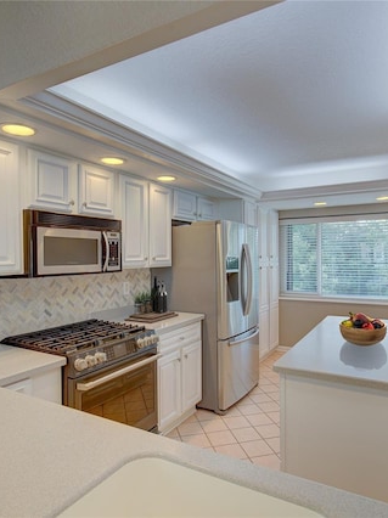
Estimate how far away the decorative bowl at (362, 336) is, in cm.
215.6
